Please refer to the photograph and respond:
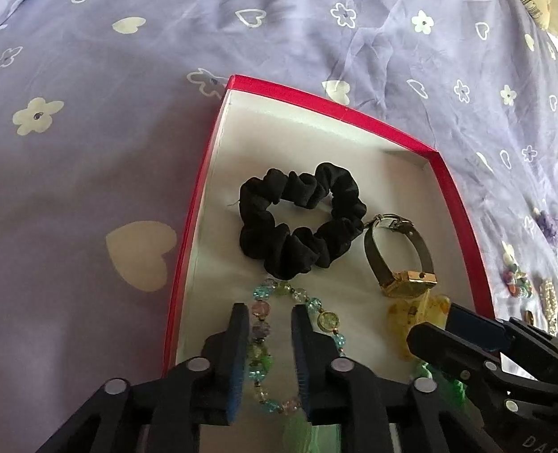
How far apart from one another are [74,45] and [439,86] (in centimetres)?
49.2

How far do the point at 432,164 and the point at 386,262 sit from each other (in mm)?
139

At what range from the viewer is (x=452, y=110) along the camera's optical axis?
0.338m

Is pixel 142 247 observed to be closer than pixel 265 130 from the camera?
Yes

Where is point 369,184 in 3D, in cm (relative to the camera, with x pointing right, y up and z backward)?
(7.1, 3.3, -20.7)

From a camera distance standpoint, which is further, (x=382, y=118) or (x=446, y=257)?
(x=382, y=118)

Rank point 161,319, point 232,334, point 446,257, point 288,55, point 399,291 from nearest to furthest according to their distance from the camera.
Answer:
point 232,334, point 161,319, point 399,291, point 446,257, point 288,55

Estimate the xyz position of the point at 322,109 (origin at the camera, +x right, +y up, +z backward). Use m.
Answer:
(0.037, 0.097, -0.213)

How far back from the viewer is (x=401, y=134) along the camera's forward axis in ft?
0.758

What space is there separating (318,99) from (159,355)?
0.682 ft

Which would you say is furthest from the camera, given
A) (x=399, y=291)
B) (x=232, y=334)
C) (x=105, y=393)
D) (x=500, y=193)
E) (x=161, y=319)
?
(x=500, y=193)

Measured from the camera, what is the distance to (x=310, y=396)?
6.6 cm

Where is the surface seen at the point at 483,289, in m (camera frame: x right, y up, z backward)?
(0.159, -0.046, -0.166)

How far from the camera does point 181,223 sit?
0.458 feet

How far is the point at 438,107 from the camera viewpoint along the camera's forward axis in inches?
12.52

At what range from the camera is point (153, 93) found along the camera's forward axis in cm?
17.5

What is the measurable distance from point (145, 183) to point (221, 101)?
0.242ft

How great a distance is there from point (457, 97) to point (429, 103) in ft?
0.409

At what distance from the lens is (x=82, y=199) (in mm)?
122

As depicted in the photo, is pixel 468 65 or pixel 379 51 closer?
pixel 379 51

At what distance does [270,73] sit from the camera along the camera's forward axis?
0.241 metres

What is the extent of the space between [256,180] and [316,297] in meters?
0.071

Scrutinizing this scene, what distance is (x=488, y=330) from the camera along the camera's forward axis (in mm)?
125
